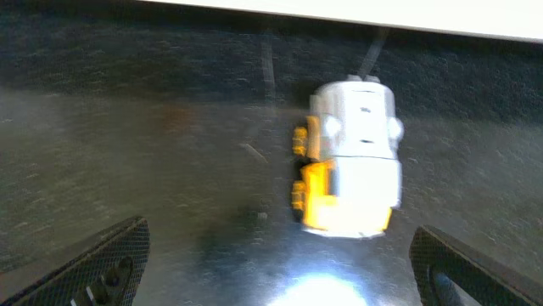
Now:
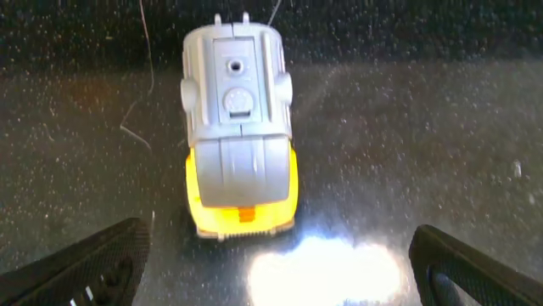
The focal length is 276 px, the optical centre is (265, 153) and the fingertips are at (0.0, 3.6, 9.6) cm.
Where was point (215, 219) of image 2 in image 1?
[331, 216]
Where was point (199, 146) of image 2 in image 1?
[339, 160]
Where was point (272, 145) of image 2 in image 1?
[388, 165]
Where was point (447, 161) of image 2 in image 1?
[497, 201]
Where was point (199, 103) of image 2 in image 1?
[340, 131]
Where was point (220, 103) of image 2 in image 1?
[354, 133]
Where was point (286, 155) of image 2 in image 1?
[397, 172]
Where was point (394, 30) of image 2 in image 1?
[454, 95]
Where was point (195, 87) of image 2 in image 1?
[337, 121]
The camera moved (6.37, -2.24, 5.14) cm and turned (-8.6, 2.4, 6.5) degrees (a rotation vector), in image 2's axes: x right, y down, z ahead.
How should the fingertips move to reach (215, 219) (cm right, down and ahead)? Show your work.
Same point in image 1: (331, 216)
Lens distortion: small
With the camera's turn undone = (331, 216) rotated by (8.6, -2.4, -6.5) degrees = (322, 166)
Disparity in x = 322 - 215 = 107 px
Pixels from centre = 322 - 265 = 57 px
Depth = (focal length * move right - pixels from centre * move ahead) / disparity = (276 * 6.37 - 57 * 5.14) / 107 = (1758.12 - 292.98) / 107 = 1465.14 / 107 = 13.7 cm
Right of the camera = (x - centre x) * depth / focal length = (215 - 265) * 13.7 / 276 = -2.5 cm
Down from the camera = (y - centre y) * depth / focal length = (219 - 153) * 13.7 / 276 = 3.3 cm
Offset = (right, down, depth) - fingertips = (-2.5, 3.3, 13.7) - (0.0, 3.6, 9.6) = (-2.5, -0.3, 4.1) cm
If I closed now, would that point be between the fingertips? no
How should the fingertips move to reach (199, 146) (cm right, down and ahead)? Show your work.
Same point in image 1: (339, 160)
Lens distortion: small
With the camera's turn undone = (339, 160) rotated by (8.6, -2.4, -6.5) degrees = (325, 111)
Disparity in x = 325 - 199 = 126 px
Pixels from centre = 325 - 265 = 60 px
Depth = (focal length * move right - pixels from centre * move ahead) / disparity = (276 * 6.37 - 60 * 5.14) / 126 = (1758.12 - 308.4) / 126 = 1449.72 / 126 = 11.5 cm
Right of the camera = (x - centre x) * depth / focal length = (199 - 265) * 11.5 / 276 = -2.8 cm
Down from the camera = (y - centre y) * depth / focal length = (146 - 153) * 11.5 / 276 = -0.3 cm
Offset = (right, down, depth) - fingertips = (-2.8, -0.3, 11.5) - (0.0, 3.6, 9.6) = (-2.8, -3.9, 1.9) cm
If I closed now, would that point be between the fingertips? no
